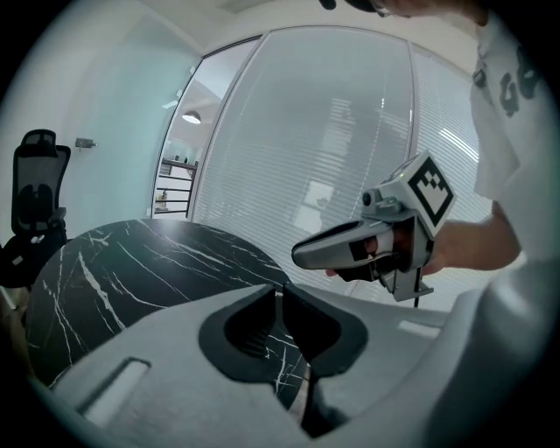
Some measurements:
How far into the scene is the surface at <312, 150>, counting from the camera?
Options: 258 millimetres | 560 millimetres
560 millimetres
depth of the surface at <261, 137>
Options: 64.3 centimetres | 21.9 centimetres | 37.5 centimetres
64.3 centimetres
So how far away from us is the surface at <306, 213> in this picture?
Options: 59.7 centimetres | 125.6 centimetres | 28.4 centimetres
59.7 centimetres
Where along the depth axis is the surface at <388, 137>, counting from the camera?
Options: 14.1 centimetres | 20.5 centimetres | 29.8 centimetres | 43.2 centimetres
43.2 centimetres
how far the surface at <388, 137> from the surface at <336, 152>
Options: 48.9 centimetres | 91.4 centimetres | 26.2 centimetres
26.2 centimetres
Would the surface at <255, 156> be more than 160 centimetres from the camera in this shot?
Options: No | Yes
No
